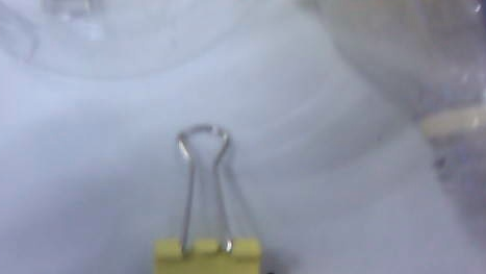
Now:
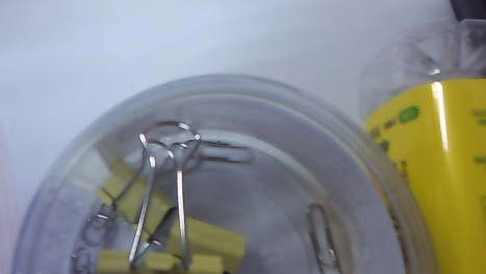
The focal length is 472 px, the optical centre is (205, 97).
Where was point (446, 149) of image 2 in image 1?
out of view
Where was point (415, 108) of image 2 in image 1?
out of view
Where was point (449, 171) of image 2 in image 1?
out of view
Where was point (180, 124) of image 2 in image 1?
out of view
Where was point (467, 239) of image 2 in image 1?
out of view
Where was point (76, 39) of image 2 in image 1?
out of view
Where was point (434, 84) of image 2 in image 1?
out of view
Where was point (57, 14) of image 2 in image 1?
out of view
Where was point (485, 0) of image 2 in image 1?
out of view
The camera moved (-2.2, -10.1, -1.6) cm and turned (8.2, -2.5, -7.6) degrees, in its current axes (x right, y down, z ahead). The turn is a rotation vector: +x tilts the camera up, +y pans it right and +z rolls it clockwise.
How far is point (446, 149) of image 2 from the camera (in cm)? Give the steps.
In image 1: out of view, so can't triangulate
Depth by eye ≈ 13.6 cm
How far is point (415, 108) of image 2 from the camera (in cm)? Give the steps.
In image 1: out of view, so can't triangulate
Depth by eye ≈ 14.5 cm
